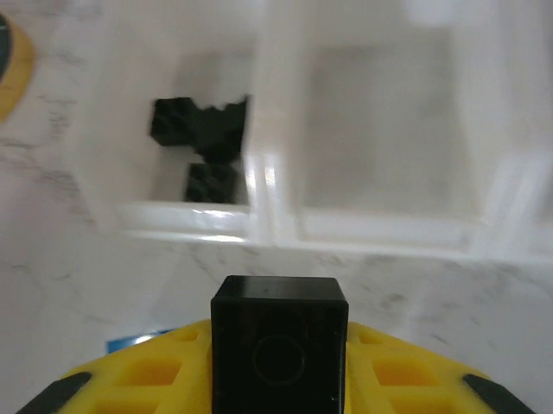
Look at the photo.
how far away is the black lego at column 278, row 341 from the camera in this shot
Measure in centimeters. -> around 7.7 cm
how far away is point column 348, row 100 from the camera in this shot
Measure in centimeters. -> around 25.6 cm
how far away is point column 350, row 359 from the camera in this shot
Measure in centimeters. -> around 7.5 cm
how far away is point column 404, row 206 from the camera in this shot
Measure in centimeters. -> around 22.6 cm
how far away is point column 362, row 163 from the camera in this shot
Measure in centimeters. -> around 24.0 cm
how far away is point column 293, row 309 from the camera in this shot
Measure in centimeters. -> around 7.6 cm
